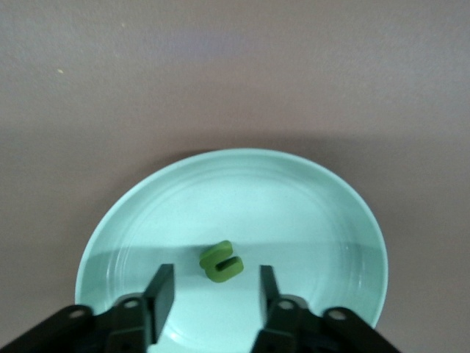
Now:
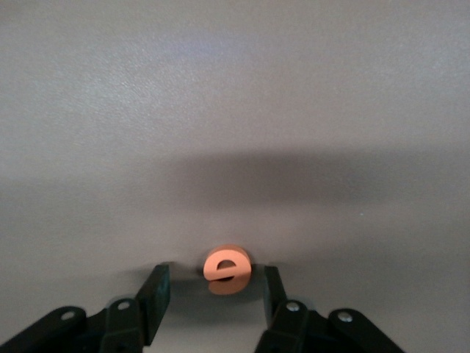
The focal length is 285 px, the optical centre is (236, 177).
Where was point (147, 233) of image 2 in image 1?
out of view
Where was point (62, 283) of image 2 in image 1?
out of view
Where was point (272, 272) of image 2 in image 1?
on the gripper
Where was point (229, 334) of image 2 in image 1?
out of view
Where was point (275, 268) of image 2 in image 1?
on the gripper
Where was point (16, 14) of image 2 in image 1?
out of view
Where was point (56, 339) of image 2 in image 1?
on the gripper
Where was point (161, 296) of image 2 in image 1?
on the gripper
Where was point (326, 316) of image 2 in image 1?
on the gripper
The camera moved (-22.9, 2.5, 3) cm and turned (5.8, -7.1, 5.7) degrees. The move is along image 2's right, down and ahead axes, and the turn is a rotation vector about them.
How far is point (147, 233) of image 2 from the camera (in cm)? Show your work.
In image 1: out of view, so can't triangulate
Depth by eye: about 15.5 cm
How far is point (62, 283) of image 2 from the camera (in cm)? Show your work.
In image 1: out of view, so can't triangulate
Depth by eye: about 15.9 cm
